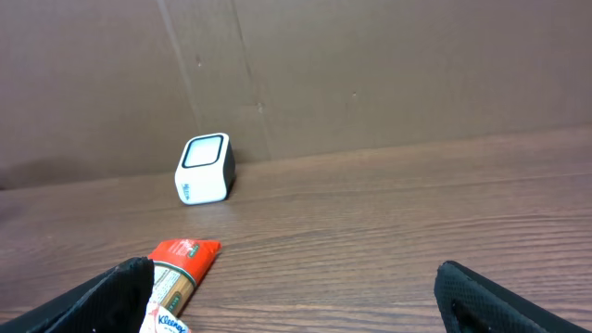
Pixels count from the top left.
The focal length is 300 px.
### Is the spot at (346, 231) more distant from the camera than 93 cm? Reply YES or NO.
NO.

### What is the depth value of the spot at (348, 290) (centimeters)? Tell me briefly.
Looks like 31.3 cm.

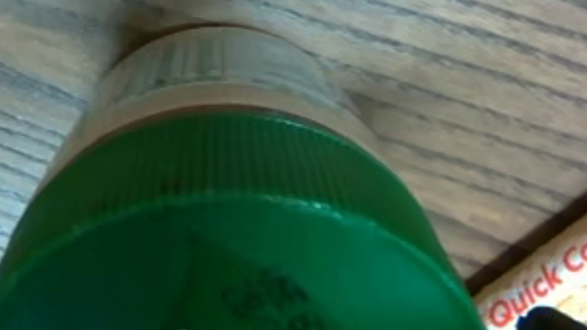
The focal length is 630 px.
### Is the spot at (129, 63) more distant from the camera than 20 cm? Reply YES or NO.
NO.

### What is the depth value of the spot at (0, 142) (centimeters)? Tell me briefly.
Looks like 14.5 cm.

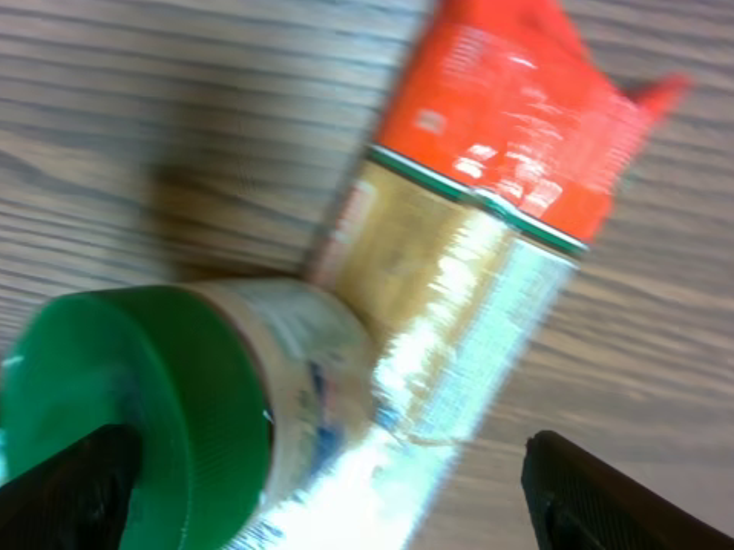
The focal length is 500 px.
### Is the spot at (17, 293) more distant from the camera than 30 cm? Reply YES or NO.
NO.

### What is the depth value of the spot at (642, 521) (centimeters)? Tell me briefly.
Looks like 6.3 cm.

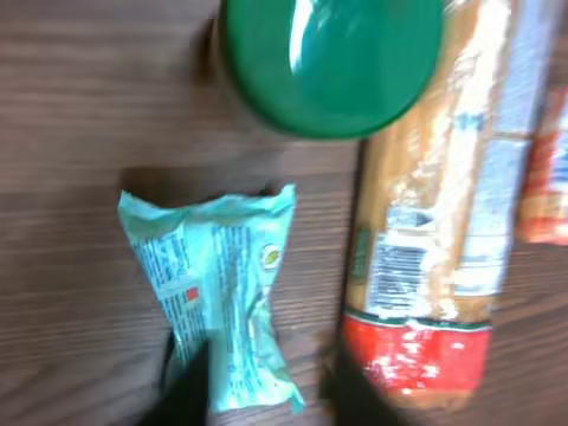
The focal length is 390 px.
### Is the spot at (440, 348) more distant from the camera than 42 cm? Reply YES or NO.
NO.

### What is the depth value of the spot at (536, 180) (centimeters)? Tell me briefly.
Looks like 19.2 cm.

